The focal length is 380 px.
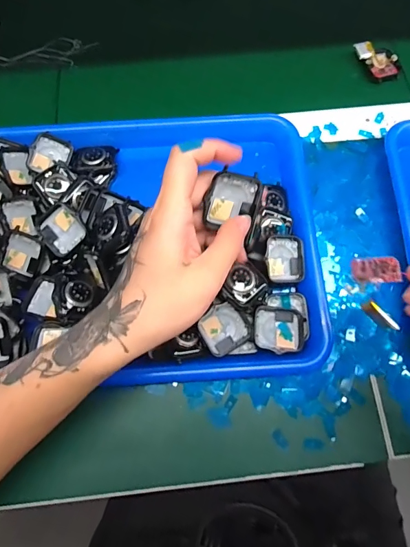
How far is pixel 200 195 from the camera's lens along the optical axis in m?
0.26

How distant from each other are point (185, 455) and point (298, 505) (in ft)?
0.67

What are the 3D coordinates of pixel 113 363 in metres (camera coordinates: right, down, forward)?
(-0.054, 0.051, 0.241)

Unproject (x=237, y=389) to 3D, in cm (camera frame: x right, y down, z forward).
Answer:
(2.9, 9.6, 35.3)

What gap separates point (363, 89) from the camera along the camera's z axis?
1.456 feet

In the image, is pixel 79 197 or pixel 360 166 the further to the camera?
pixel 360 166

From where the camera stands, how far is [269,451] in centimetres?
34.4

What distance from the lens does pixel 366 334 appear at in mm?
356

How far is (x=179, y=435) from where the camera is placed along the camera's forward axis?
0.34 metres

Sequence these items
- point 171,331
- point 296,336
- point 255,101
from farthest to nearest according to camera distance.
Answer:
point 255,101 → point 296,336 → point 171,331

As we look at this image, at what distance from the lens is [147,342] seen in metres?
0.24

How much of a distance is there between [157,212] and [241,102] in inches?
13.83

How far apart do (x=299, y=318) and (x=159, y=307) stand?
0.16 metres

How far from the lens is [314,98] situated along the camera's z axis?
1.581 feet

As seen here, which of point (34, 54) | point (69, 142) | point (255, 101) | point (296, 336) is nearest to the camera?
point (296, 336)

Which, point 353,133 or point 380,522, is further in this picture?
point 380,522

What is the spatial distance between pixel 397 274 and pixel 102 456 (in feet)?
0.88

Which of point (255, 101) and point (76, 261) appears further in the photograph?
point (255, 101)

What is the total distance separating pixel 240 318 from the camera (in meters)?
0.35

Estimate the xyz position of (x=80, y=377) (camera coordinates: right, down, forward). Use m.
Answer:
(-0.074, 0.060, 0.244)

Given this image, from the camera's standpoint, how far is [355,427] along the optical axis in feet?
1.14

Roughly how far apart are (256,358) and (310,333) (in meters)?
0.05

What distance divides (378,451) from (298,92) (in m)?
0.41
